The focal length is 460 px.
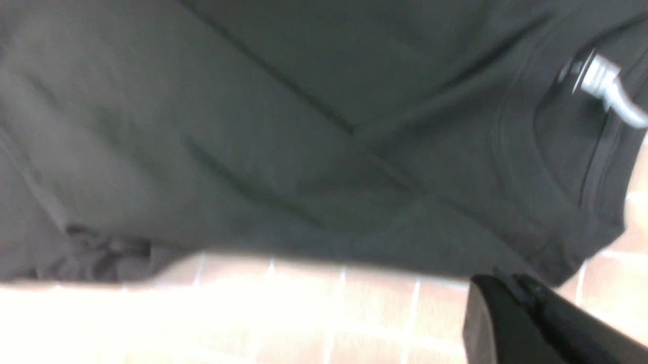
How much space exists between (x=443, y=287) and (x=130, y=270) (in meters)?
0.214

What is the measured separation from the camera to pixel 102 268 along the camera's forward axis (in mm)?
322

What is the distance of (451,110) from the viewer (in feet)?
1.035

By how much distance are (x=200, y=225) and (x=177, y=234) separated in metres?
0.017

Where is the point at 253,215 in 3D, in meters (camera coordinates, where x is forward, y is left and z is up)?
(0.319, 0.056, -0.017)

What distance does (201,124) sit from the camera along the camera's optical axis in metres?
0.336

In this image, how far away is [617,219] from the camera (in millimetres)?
291

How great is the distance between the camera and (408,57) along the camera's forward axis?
329 millimetres

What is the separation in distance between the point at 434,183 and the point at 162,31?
23.6cm

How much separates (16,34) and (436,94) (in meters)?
0.332

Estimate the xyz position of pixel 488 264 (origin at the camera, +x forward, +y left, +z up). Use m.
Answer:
(0.294, -0.099, -0.047)

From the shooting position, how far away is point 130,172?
0.334m

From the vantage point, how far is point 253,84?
338mm

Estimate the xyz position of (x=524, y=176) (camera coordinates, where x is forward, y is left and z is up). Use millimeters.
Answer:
(302, -125, 9)

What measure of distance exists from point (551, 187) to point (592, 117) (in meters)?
0.055

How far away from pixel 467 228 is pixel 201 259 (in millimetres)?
181

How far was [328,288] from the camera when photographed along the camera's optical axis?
30.5cm

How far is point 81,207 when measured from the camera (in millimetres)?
332
